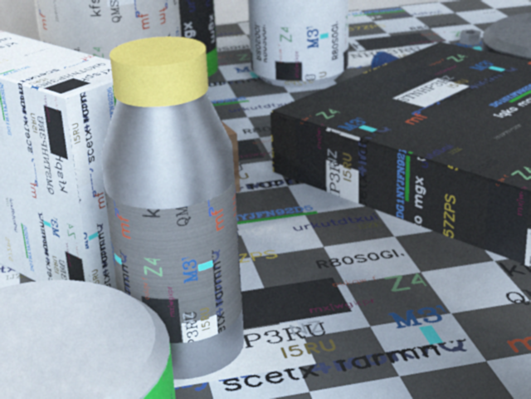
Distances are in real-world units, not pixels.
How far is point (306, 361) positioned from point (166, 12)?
0.240m

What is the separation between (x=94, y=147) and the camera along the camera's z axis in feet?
1.173

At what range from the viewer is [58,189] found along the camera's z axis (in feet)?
1.198

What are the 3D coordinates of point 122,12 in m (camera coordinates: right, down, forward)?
(-0.072, -0.094, 0.499)

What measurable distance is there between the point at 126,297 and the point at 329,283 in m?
0.099

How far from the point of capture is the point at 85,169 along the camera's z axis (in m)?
0.357

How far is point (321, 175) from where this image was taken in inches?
18.33

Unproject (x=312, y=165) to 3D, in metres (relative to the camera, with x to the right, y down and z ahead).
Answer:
(0.022, -0.016, 0.467)

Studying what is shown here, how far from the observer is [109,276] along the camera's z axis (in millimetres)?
381

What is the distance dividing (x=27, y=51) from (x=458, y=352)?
201mm

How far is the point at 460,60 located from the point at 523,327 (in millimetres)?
212

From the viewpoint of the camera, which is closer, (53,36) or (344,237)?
(344,237)

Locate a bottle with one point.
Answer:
(174, 201)

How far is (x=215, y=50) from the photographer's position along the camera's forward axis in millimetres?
627

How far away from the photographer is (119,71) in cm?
30.2

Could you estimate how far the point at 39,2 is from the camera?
51.2cm

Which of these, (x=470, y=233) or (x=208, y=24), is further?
(x=208, y=24)

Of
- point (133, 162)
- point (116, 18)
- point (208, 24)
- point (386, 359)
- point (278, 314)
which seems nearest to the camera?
point (133, 162)
